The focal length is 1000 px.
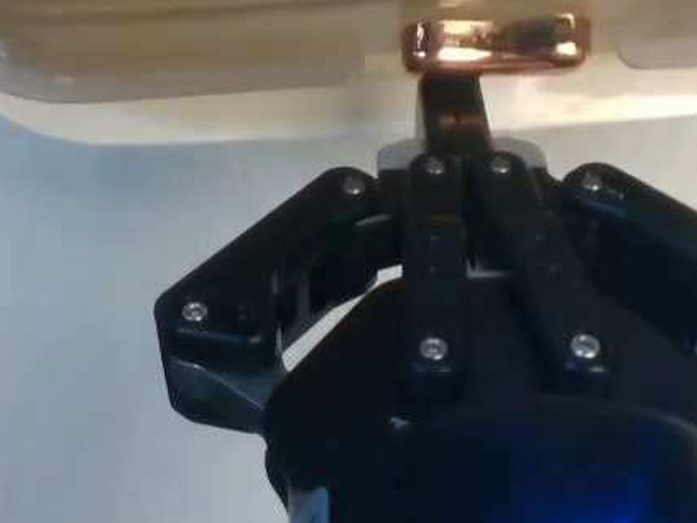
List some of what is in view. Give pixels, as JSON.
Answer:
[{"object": "small copper handle", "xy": [490, 38]}]

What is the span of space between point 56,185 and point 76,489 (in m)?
0.17

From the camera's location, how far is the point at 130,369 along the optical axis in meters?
0.51

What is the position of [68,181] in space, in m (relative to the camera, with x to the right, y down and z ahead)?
(-0.138, -0.039, 0.486)

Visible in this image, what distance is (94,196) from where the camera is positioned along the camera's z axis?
487mm

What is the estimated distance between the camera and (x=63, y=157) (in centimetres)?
48.2

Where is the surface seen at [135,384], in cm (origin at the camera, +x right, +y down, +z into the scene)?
(-11.0, 6.3, 51.1)

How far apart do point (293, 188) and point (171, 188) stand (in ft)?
0.20

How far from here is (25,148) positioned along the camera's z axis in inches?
19.00

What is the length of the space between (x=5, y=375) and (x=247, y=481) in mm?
137

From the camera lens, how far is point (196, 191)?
48.4 centimetres

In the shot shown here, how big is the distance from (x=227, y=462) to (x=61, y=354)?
0.10 meters

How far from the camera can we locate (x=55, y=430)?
520 millimetres

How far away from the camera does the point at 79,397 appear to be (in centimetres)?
51.4

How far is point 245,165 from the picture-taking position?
0.48 metres
